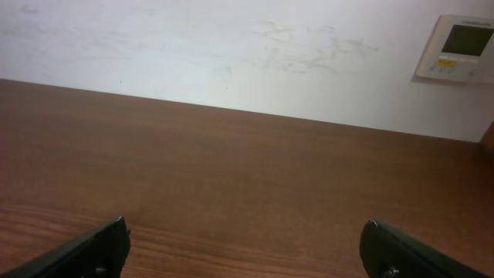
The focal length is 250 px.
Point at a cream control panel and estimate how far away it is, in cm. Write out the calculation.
Position in the image: (461, 47)
Edge pixels: (454, 81), (460, 16)
Size in pixels = √((460 − 454)² + (81 − 16)²) = 65 px
Physical size ≈ 13.0 cm
Depth = focal length × physical size / size in pixels = 250 × 13.0 / 65 = 50.0 cm
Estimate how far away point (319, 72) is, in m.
0.566
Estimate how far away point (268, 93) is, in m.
0.600
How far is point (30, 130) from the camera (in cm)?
45.0
